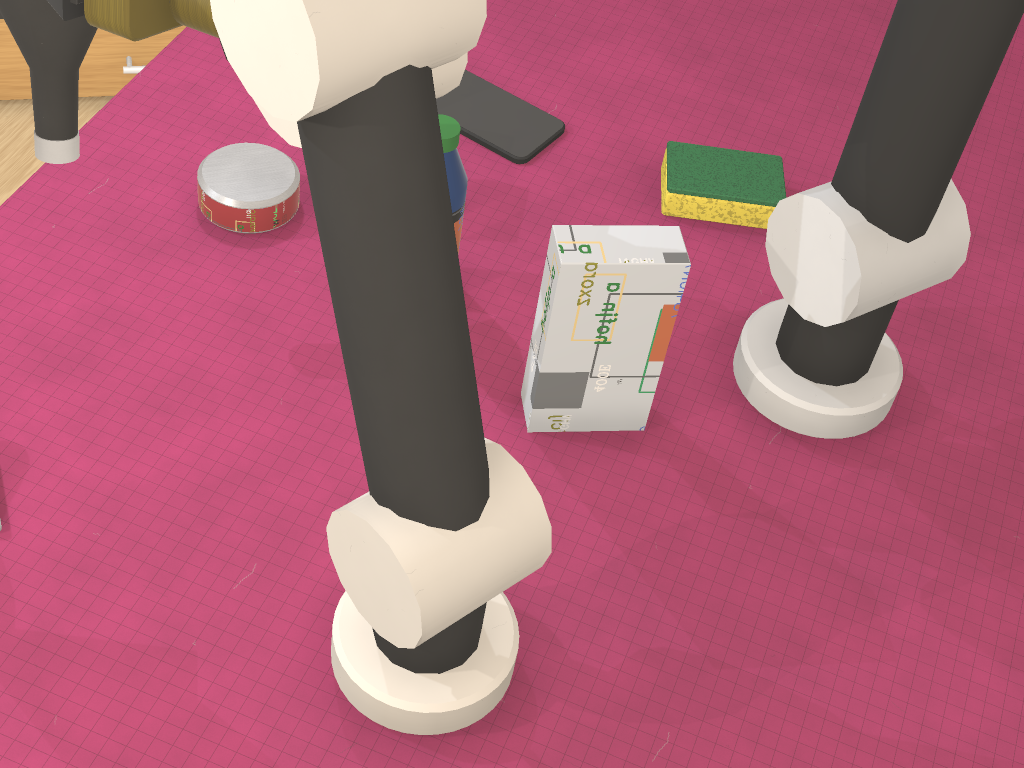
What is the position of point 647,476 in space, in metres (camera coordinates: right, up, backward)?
(0.102, -0.069, -1.127)

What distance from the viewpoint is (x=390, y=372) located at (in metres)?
0.801

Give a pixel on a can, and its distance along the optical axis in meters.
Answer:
(248,188), 1.242 meters

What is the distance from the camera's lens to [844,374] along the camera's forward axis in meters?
1.159

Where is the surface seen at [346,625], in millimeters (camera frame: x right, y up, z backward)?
(-106, -155, -963)

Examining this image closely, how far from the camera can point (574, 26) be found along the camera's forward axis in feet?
5.010

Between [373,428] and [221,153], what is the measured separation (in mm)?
519

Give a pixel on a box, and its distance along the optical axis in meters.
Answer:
(602, 326), 1.066 meters

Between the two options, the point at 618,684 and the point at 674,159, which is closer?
the point at 618,684

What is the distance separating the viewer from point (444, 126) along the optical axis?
1123 millimetres

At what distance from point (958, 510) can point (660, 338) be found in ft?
0.893

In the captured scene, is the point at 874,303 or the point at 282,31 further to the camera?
the point at 874,303

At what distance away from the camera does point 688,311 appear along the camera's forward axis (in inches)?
49.48

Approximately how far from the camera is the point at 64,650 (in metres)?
0.966

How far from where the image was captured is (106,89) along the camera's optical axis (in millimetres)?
2346

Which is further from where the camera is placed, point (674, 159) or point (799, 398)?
point (674, 159)

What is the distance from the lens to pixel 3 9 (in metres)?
0.962

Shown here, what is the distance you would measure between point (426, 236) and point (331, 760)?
1.178 ft

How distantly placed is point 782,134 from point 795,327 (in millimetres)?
355
